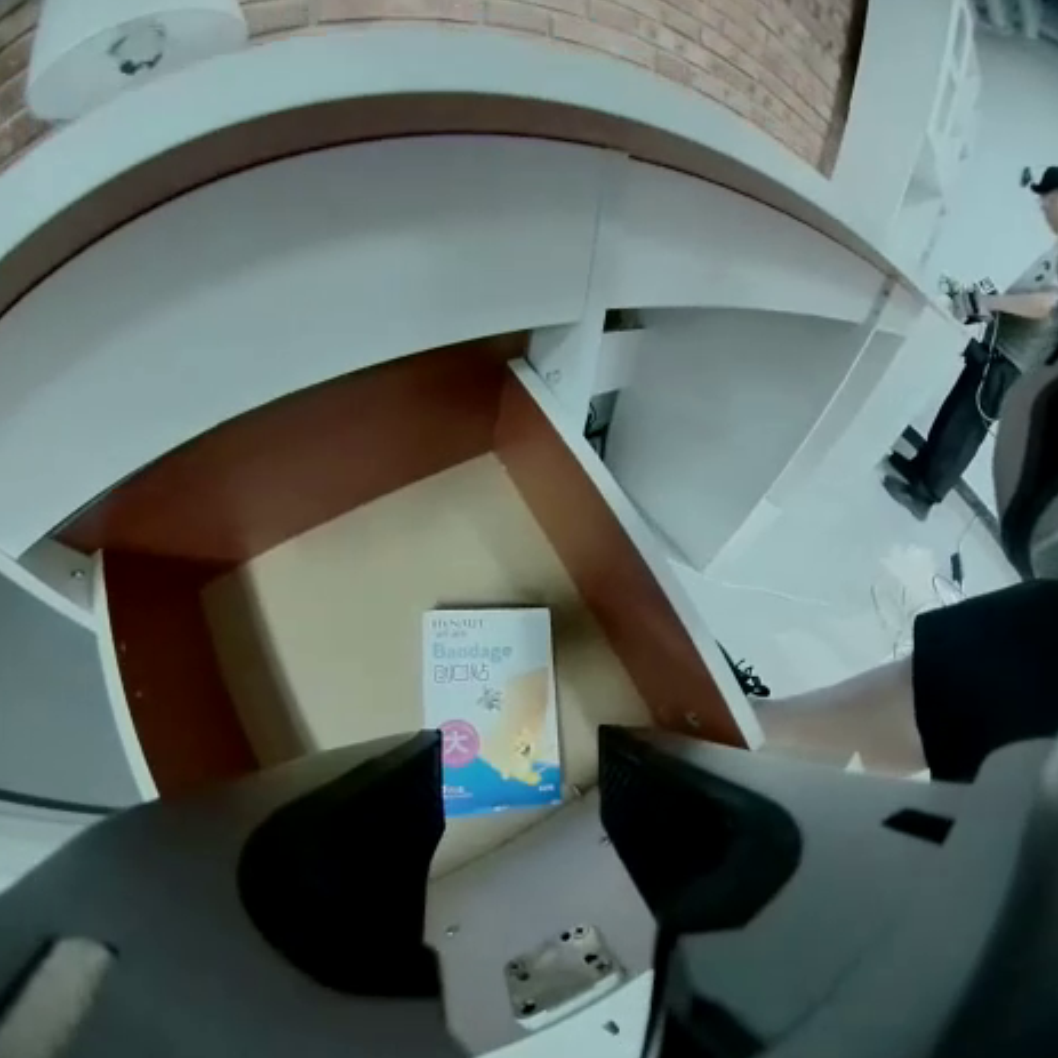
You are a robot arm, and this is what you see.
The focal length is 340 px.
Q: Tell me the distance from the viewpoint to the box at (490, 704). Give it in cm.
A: 21.5
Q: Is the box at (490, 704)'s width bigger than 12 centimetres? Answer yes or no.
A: No
